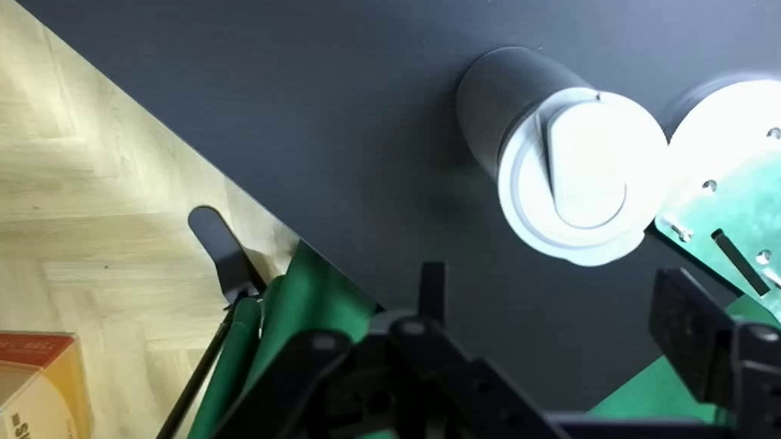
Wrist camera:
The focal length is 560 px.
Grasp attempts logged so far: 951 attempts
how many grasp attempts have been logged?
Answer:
951 attempts have been logged so far.
Measure the width of the lid at column 529, row 201 from the image.
Answer:
8.8 cm
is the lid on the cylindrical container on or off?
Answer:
It's on.
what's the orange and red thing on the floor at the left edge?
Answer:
It's a box, only partly in view.
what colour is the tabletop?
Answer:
The tabletop is very dark grey, close to black.
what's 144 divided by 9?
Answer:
16
